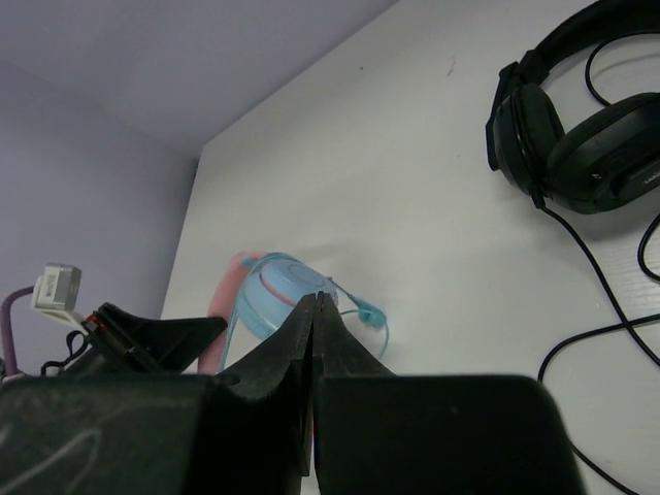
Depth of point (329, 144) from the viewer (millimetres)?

590

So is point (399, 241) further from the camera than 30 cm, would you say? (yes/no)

Yes.

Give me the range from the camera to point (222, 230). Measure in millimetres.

740

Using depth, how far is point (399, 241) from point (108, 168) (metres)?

0.726

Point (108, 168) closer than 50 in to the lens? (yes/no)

Yes.

